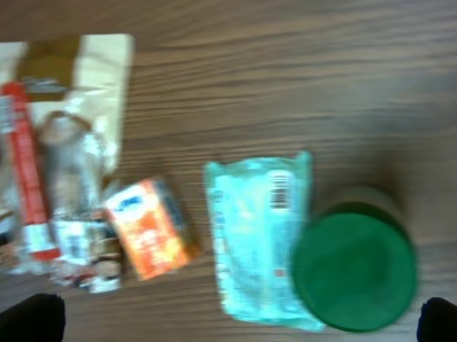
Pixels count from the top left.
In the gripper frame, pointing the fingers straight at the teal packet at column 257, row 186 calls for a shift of 1 cm right and 5 cm down.
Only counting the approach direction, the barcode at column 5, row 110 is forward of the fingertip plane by 25 cm.
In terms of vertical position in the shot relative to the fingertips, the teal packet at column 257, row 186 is further up.
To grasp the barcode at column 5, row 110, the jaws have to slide left.
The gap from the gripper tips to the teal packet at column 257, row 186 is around 18 cm.
